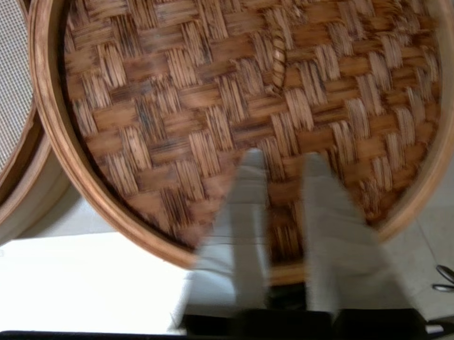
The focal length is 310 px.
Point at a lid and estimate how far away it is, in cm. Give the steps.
Pixel: (247, 95)
Edges: (75, 131), (436, 131)
Apparent size = 436 − 75 = 361 px
True size ≈ 24.1 cm
Distance from the camera = focal length × true size / apparent size = 310 × 24.1 / 361 = 20.7 cm
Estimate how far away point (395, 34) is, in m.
0.210
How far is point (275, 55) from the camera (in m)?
0.191
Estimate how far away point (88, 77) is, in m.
0.181
